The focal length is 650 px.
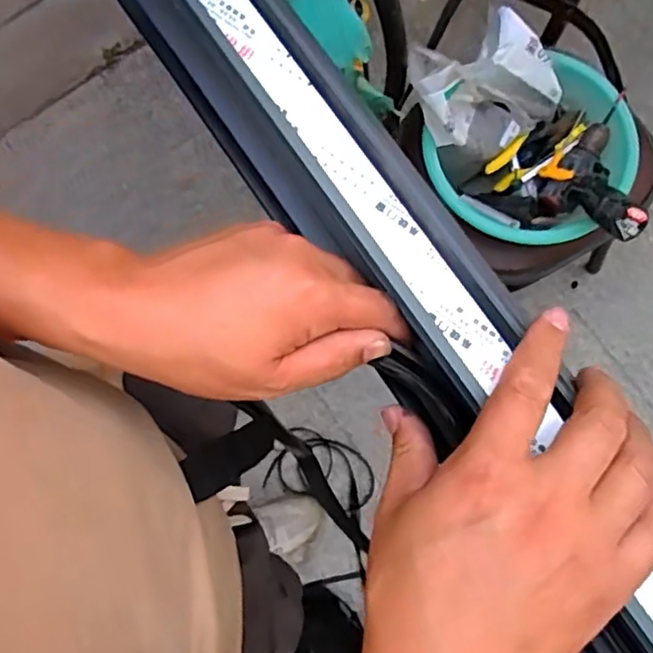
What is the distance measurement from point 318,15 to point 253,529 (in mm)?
574

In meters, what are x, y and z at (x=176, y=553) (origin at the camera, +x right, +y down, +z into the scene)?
(-0.083, 0.126, 0.359)

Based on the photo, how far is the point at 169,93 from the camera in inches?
61.88

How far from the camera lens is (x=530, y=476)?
279mm

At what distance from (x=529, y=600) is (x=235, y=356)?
166 millimetres

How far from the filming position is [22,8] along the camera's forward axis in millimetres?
1588

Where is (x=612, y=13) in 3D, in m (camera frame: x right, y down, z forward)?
(0.704, -0.771, 1.609)

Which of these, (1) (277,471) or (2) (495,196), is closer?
(2) (495,196)

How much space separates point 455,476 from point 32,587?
176 mm

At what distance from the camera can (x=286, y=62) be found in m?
0.353

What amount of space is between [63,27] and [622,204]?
4.554 feet

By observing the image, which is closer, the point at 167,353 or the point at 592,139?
the point at 167,353

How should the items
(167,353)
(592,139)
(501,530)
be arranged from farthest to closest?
1. (592,139)
2. (167,353)
3. (501,530)

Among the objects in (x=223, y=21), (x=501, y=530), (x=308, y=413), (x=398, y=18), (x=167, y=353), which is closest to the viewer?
(x=501, y=530)

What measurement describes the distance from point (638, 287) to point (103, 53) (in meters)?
1.380

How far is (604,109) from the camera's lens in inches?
39.58

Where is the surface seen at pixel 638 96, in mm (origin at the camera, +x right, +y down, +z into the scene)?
(752, -555, 1576)

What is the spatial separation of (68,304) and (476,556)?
0.710ft

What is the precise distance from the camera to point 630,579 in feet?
0.930

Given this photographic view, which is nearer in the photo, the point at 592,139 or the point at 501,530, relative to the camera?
the point at 501,530

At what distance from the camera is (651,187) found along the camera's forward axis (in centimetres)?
106.1

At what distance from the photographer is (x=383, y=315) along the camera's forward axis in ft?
1.100

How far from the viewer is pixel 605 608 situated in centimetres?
28.0
